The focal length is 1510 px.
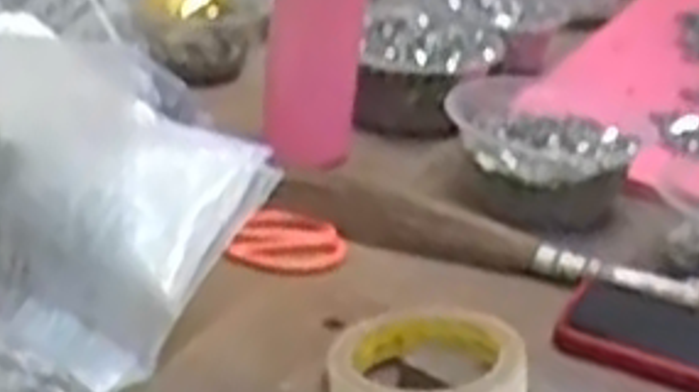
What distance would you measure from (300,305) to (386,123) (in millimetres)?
254

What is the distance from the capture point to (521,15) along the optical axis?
1194 millimetres

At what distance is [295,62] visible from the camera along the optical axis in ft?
3.460

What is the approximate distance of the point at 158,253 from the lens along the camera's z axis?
0.773 metres

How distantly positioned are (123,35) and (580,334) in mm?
432

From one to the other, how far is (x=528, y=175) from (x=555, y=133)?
0.054 meters

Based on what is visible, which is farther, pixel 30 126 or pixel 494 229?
pixel 494 229

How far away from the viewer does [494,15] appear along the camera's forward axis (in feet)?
3.865

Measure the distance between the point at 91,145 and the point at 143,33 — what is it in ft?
1.260

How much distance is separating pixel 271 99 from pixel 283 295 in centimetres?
24.1

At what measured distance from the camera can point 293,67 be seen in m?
1.056

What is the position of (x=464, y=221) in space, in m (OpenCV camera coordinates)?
(0.072, 0.016, 0.948)

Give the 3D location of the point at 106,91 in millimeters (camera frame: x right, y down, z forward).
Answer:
(-121, -52, 747)

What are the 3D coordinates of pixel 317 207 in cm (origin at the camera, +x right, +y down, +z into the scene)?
(-2.0, 0.7, 95.0)

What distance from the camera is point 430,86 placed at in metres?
1.091

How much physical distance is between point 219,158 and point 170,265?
0.070 meters

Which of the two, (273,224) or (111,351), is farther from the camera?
(273,224)

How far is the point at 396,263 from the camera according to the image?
36.55 inches

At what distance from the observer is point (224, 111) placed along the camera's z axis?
3.814 feet

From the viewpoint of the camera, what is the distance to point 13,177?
30.97 inches
